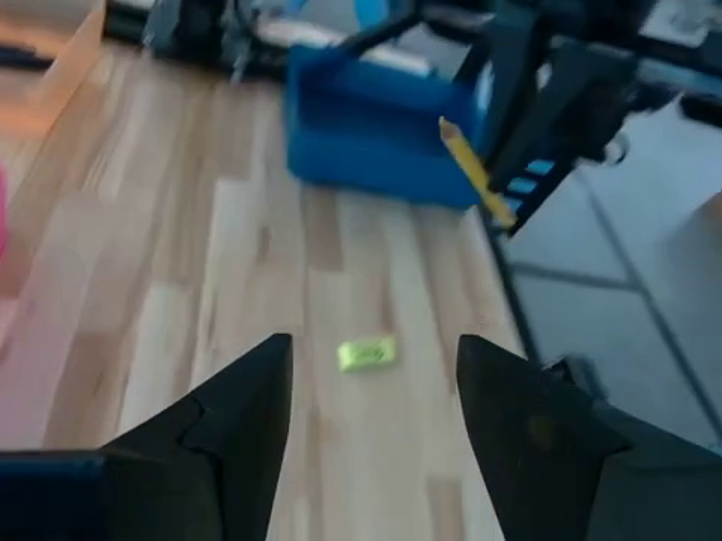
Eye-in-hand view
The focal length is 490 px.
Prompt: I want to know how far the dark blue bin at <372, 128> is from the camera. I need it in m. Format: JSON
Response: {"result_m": 0.643}

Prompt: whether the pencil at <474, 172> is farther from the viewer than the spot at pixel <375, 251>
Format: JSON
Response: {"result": false}

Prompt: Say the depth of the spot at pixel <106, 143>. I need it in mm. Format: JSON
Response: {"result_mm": 475}

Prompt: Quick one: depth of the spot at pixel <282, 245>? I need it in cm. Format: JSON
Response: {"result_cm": 47.3}

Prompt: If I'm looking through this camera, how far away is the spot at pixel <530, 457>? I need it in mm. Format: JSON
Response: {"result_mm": 76}

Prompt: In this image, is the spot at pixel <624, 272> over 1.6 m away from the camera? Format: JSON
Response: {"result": true}

